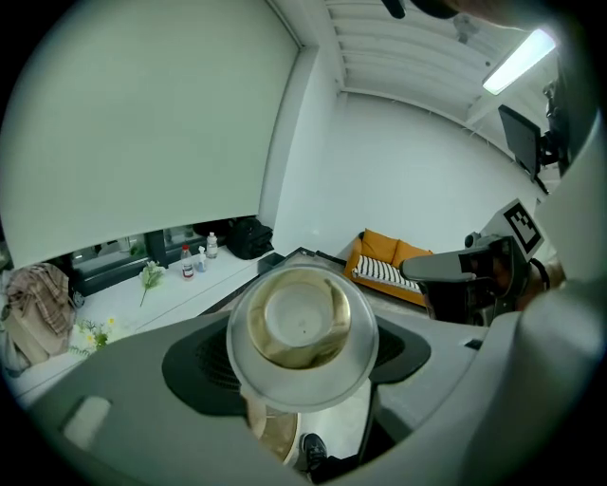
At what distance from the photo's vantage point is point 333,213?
2.229 meters

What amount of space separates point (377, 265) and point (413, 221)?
37.02 inches

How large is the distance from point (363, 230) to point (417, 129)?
1.799 m

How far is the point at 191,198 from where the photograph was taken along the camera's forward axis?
739mm

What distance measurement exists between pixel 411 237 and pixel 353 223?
0.943 meters

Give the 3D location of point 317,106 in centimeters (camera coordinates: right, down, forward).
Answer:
(17.1, -149.8, 125.9)

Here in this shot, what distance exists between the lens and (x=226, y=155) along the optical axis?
33.19 inches

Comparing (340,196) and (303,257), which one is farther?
(303,257)

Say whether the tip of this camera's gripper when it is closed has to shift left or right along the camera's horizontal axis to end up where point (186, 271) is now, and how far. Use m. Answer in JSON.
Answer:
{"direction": "left", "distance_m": 0.688}

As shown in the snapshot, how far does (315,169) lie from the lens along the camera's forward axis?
73.59 inches

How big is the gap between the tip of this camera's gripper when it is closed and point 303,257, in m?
2.259

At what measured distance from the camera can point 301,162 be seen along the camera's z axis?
143.9cm

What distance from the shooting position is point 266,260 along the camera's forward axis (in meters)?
1.497

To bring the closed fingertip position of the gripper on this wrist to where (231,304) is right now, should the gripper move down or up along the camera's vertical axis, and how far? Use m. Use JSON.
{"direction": "down", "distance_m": 0.509}

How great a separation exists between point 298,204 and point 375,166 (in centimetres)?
129.2

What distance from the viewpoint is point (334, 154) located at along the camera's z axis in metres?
1.979

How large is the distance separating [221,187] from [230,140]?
1.131 ft

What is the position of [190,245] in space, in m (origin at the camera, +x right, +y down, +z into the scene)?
(-0.931, 0.043, 1.018)

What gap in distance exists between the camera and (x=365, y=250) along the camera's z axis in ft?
6.220

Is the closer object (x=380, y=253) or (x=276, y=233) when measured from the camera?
(x=276, y=233)

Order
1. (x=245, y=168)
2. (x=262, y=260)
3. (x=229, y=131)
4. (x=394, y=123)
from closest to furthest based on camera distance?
(x=229, y=131)
(x=245, y=168)
(x=262, y=260)
(x=394, y=123)

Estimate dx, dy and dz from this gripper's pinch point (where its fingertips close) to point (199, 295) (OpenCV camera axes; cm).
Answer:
(-68.8, 31.6, 69.1)

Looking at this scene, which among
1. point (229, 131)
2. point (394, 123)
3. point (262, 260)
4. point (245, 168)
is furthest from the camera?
point (394, 123)

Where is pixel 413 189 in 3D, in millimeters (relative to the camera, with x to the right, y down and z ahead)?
(1641, -746, 1725)

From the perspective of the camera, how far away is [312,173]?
1.824 meters

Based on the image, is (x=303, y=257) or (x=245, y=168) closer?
(x=245, y=168)

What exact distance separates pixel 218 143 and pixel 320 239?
197.5 cm
